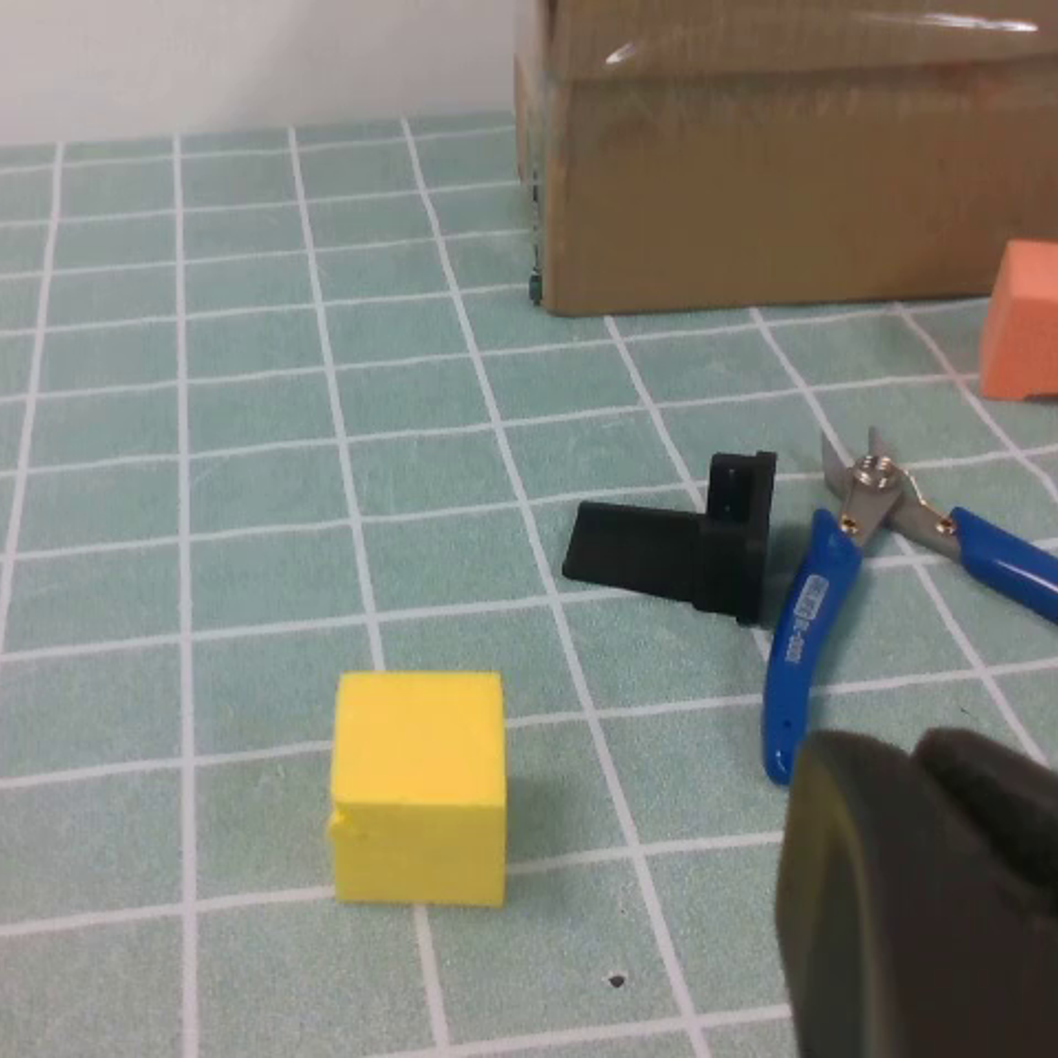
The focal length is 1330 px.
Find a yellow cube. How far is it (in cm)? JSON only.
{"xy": [422, 785], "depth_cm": 26.0}
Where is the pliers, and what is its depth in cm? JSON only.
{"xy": [807, 640], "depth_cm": 32.3}
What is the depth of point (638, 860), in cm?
28.7
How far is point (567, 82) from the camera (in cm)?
39.8
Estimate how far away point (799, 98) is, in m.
0.40
